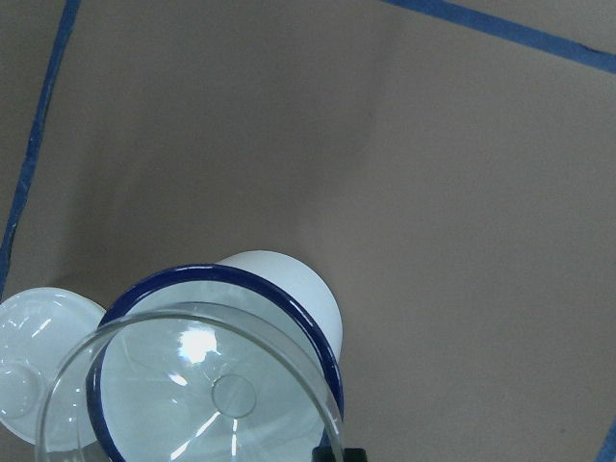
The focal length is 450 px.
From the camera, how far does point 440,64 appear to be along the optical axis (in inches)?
9.94

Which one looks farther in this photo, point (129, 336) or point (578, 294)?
point (578, 294)

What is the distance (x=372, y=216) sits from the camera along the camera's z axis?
0.266 metres

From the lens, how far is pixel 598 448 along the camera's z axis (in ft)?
0.853

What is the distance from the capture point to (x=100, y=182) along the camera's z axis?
288 millimetres

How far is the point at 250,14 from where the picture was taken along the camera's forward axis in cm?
26.5

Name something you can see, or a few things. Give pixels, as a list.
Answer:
- clear funnel [192,384]

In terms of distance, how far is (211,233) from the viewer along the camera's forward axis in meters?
0.281

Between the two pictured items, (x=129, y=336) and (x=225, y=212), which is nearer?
(x=129, y=336)

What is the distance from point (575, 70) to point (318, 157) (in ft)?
0.487

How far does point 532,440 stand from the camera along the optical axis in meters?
0.265

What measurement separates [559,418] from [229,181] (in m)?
0.242

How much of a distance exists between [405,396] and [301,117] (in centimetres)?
18.0

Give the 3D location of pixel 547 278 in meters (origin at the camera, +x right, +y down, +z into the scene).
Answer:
(0.137, 0.026, 0.255)

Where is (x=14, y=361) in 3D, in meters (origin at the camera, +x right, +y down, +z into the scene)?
(-0.182, 0.080, 0.276)

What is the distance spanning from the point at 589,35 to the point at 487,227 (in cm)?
11.6

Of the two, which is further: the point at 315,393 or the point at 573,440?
the point at 573,440

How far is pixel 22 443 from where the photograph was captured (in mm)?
310
